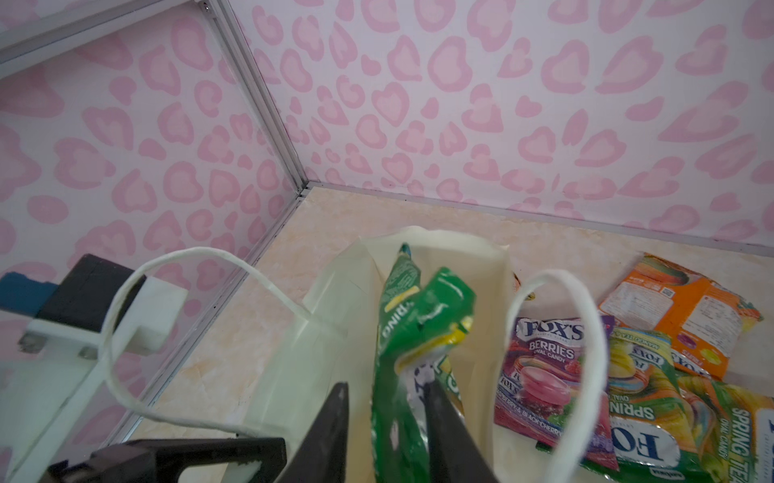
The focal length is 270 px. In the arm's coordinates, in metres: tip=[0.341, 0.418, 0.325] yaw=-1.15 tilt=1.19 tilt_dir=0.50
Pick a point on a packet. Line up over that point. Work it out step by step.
Packet: pixel (538, 386)
Spot straight below the gripper: (392, 407)
Gap right in the picture ≈ 0.133 m
Gap up in the picture ≈ 0.071 m
Picture right, in the arm's axes = (cos(yaw), sin(yaw)) = (cos(-1.15), sin(-1.15)) = (0.408, -0.913)
Picture up, in the arm's axes = (-sin(yaw), cos(yaw)) = (0.913, 0.408)
Move = gap right × picture right + gap up × picture up = 0.133 × (0.408, -0.913) + 0.071 × (0.913, 0.408) = (0.119, -0.092) m
Target = tip + move = (0.341, 0.418) + (0.119, -0.092) = (0.460, 0.326) m
Distance to move = √(0.119² + (-0.092)²) = 0.150 m
Lined up before the move (within 0.02 m)? 0.150 ≥ 0.02, so no
